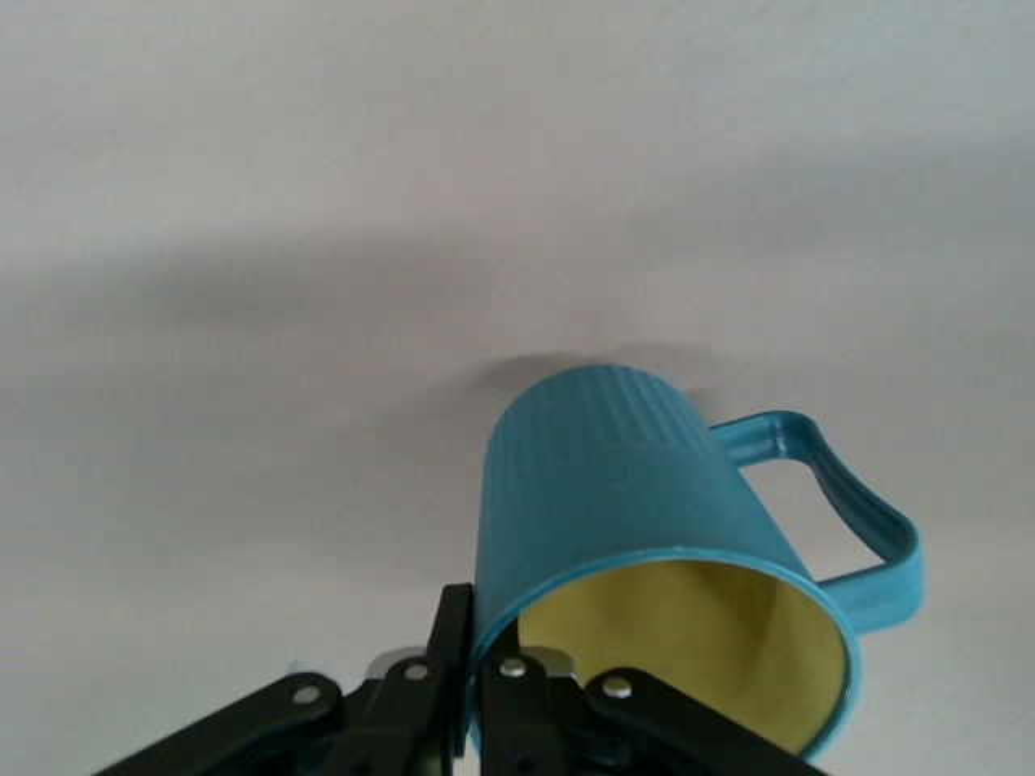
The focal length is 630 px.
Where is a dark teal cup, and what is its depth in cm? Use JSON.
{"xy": [631, 548], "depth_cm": 12.6}
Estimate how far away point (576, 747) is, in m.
0.11
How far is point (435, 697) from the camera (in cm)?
10.9
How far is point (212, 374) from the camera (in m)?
0.25
